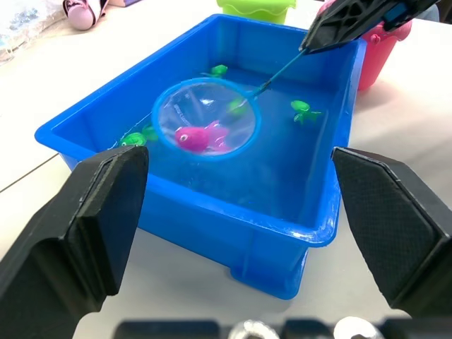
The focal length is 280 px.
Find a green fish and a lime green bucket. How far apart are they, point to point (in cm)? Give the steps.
Green fish: at (132, 138), depth ≈ 24.5 cm
Lime green bucket: at (272, 10), depth ≈ 35.5 cm
Gap across the image ≈ 22.8 cm
Depth gap = 35.5 - 24.5 = 11.0 cm
Total distance = √(gap across the image² + depth gap²) = √(22.8² + 11.0²) = 25.3 cm
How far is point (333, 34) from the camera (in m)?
0.207
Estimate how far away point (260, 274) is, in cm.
17.6
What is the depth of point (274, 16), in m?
0.361
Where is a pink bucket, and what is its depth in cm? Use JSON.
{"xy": [382, 42], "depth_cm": 28.6}
